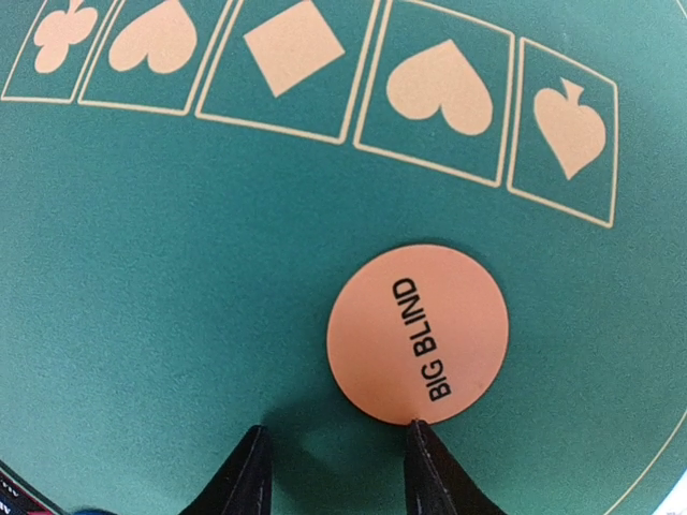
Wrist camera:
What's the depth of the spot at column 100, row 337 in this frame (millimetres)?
93 millimetres.
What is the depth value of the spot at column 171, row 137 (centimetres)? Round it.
9 centimetres.
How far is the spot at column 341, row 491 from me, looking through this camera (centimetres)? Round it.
9 centimetres.
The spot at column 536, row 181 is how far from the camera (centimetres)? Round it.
10 centimetres.
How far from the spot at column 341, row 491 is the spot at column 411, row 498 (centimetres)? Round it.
2 centimetres.
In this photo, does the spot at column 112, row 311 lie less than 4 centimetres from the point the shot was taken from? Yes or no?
No.
